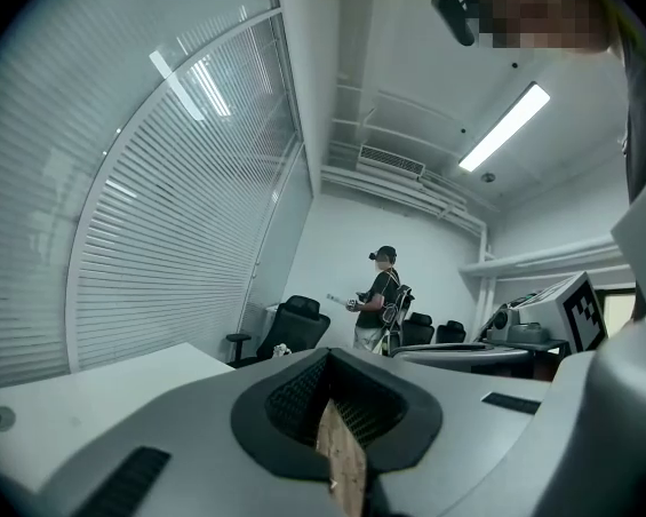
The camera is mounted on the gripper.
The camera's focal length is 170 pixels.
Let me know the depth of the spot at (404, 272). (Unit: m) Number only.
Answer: 2.56
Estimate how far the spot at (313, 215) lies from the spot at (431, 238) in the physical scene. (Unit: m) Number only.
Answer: 2.04
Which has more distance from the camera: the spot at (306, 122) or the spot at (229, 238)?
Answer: spot at (306, 122)
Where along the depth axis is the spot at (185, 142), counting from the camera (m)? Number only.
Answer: 0.44
